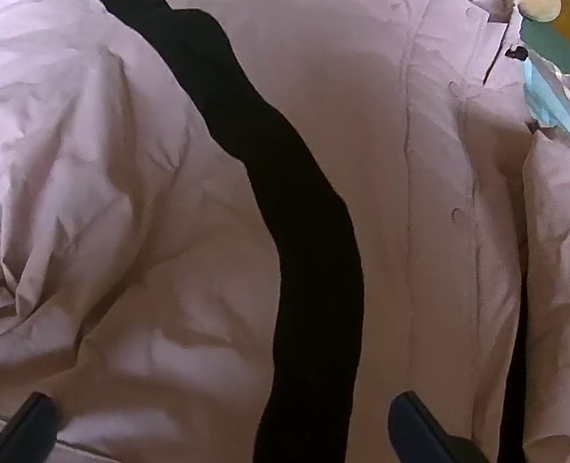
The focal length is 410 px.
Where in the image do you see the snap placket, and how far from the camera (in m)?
[463, 217], 0.265 m

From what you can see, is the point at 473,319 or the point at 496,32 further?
the point at 496,32

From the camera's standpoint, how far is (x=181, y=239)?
173 millimetres

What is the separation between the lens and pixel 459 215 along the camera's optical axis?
264mm

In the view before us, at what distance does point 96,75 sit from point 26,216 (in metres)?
0.083

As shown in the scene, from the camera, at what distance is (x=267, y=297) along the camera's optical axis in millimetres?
175

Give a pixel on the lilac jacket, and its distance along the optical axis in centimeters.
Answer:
(155, 270), 15.7 centimeters

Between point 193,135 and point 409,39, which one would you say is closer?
point 193,135

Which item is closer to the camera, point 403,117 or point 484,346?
point 484,346

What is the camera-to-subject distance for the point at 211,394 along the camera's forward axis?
0.457 ft

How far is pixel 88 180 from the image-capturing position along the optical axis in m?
0.147

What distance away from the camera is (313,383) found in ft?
0.545

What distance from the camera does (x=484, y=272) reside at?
0.829ft

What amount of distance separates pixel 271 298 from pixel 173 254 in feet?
0.152

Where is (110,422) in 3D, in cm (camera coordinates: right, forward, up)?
(-5.5, 11.1, -6.1)

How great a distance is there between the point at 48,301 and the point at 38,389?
0.031 metres

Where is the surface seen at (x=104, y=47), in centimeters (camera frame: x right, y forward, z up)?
(-8.9, 18.2, 9.9)

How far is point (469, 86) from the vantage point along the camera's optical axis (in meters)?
0.340

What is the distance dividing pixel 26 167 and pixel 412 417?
16.2cm
